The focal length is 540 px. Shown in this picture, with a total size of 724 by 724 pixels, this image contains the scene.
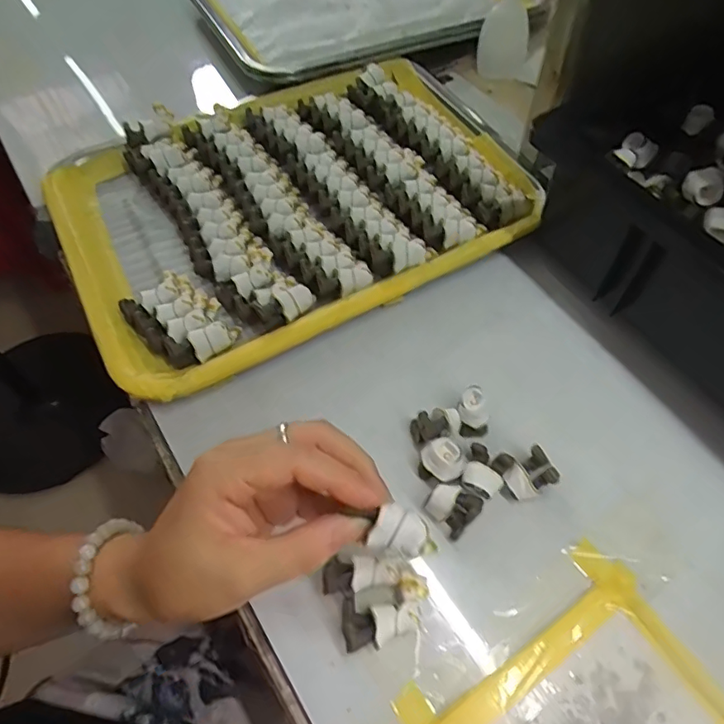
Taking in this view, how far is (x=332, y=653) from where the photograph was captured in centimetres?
27.0

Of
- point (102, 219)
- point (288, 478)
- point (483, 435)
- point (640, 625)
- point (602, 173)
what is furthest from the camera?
point (102, 219)

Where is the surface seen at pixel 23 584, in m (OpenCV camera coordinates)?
(-0.175, 0.115, 0.279)

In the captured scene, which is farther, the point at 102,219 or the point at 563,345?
the point at 102,219

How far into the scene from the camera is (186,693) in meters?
0.402

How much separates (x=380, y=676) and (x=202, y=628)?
228mm

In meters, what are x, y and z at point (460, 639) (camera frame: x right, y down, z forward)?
(0.050, 0.140, 0.272)

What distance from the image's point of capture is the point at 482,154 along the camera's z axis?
445 mm

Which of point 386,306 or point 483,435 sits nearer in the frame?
point 483,435

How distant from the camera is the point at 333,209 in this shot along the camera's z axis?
0.406 m

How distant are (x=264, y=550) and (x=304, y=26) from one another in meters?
0.547

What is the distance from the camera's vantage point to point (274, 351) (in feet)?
1.157

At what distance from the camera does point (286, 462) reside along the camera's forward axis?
21.9 centimetres

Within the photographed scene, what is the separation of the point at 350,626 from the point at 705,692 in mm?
173

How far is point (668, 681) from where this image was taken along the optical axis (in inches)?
10.20

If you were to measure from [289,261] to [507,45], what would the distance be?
0.336m

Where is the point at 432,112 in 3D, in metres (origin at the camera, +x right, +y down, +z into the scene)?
(0.062, -0.218, 0.472)

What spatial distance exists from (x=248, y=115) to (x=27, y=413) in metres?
1.269

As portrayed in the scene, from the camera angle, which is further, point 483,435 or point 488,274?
point 488,274

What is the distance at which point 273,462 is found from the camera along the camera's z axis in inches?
8.65

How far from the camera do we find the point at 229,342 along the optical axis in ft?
1.176

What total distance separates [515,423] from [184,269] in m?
0.261

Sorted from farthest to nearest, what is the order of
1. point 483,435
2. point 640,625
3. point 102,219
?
1. point 102,219
2. point 483,435
3. point 640,625
